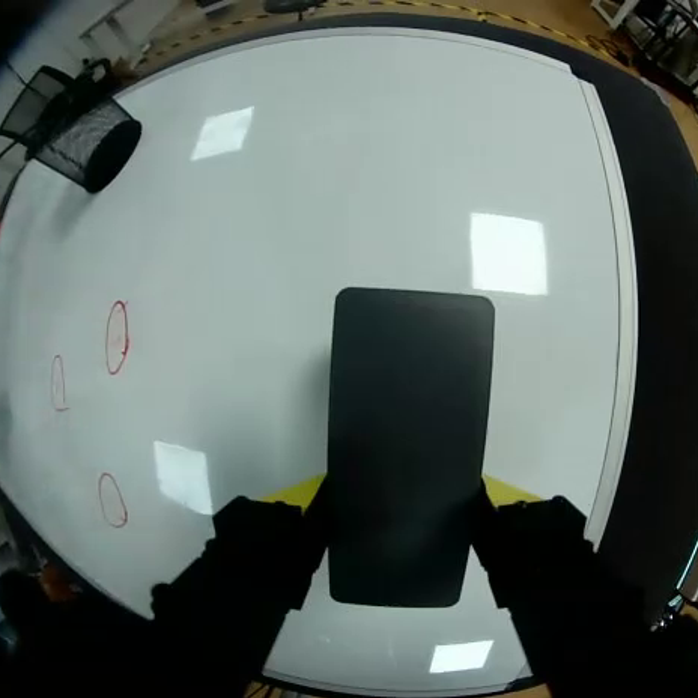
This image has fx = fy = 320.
Q: Estimate the eraser's real width, not how big it looks in the image. No need to be exact.
A: 5 cm.
Q: How far away does the eraser sit from the point where this was shot? No need to be exact.
A: 9 cm.
